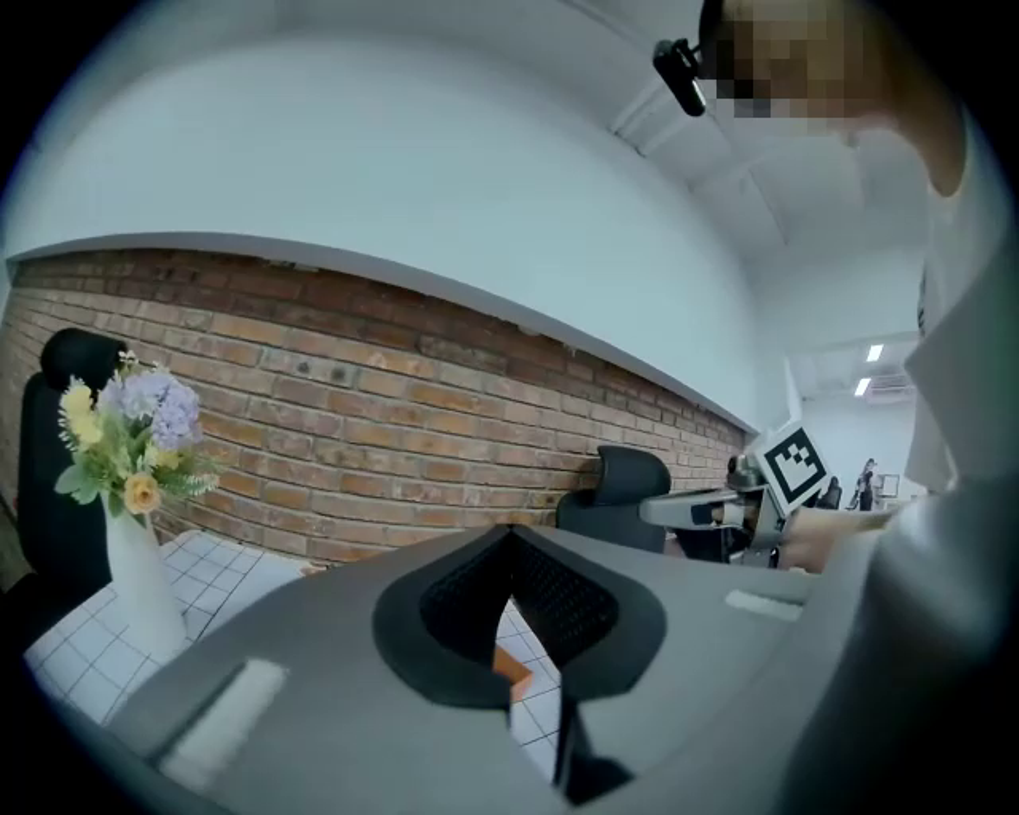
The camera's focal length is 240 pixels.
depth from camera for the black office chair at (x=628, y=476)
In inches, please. 24.6 inches
